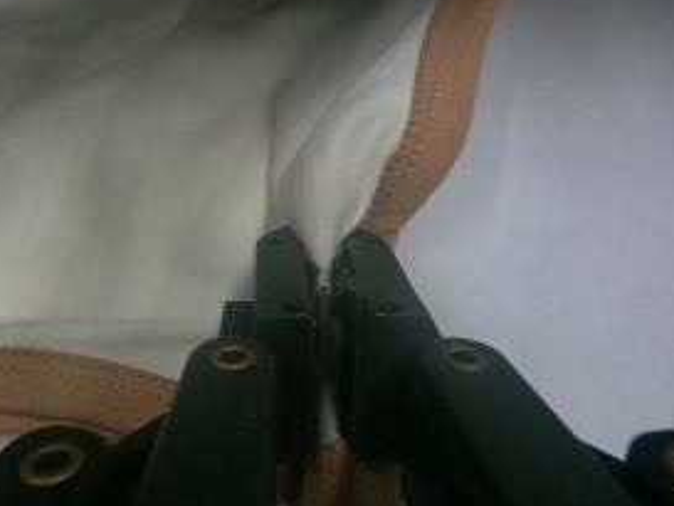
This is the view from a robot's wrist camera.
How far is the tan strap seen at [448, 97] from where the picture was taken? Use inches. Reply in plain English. 4.2 in or so.
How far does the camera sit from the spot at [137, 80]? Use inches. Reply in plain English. Looks like 5.1 in.
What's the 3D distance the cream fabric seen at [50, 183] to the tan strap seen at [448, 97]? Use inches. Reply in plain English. I'd say 3.3 in.
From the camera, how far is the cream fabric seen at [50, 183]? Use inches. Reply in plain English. Roughly 4.3 in.
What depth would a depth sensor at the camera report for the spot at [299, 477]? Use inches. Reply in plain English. About 3.1 in from the camera.
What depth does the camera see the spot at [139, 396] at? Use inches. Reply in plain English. Depth: 3.3 in.
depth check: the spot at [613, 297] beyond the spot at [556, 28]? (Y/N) N.
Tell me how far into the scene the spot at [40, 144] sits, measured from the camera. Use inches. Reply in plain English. Maybe 4.5 in.
